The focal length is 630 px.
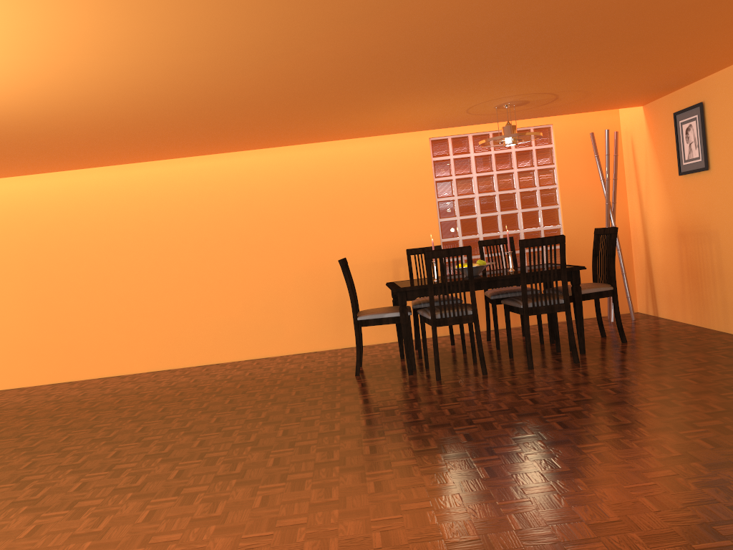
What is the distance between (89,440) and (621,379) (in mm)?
2914

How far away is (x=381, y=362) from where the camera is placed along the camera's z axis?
15.3 feet

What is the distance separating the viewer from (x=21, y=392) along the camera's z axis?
5.22 metres

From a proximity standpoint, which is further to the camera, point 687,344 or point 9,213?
point 9,213

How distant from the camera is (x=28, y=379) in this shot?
5.43 meters

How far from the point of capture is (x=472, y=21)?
2.52 metres

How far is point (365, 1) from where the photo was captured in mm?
2172

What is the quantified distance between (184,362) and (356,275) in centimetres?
167

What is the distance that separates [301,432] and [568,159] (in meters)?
3.62

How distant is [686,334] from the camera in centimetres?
439

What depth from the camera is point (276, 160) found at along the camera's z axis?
5.41 m

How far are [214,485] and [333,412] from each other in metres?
1.01

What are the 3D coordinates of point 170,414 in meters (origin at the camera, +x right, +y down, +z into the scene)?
(-1.19, 0.84, 3.84)

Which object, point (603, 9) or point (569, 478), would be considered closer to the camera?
point (569, 478)

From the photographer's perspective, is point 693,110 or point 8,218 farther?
point 8,218

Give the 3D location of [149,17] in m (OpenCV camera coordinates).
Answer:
(-0.71, -0.85, 2.09)

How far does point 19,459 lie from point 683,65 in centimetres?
429

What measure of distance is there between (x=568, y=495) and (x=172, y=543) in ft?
4.27

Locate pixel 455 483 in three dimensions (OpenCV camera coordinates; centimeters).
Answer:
(32, 75, 228)

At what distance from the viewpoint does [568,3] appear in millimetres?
2437

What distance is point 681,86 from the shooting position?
4.42 m

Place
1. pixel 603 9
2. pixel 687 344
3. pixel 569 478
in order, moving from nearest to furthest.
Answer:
pixel 569 478, pixel 603 9, pixel 687 344

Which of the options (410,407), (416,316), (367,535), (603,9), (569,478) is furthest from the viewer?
(416,316)
